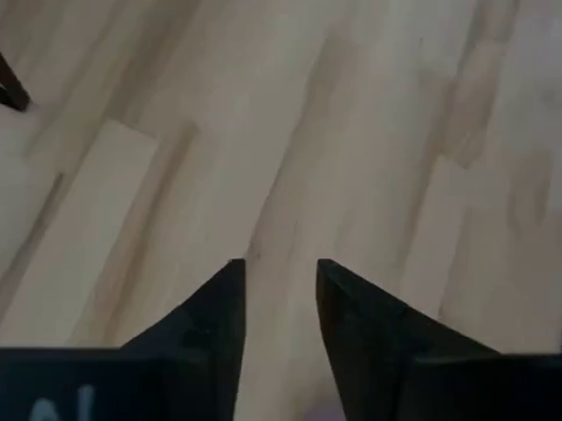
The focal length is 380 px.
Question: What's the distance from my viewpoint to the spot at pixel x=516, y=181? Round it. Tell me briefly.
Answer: 0.40 m, roughly.

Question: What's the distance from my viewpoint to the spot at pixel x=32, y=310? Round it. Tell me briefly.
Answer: 0.24 m, roughly.

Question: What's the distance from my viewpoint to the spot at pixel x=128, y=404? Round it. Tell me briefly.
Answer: 0.03 m, roughly.

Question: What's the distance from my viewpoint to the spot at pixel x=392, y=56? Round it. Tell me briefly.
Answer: 0.36 m, roughly.

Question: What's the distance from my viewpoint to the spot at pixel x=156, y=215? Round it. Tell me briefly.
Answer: 0.27 m, roughly.

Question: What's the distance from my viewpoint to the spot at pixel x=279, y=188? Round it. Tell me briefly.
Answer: 0.31 m, roughly.

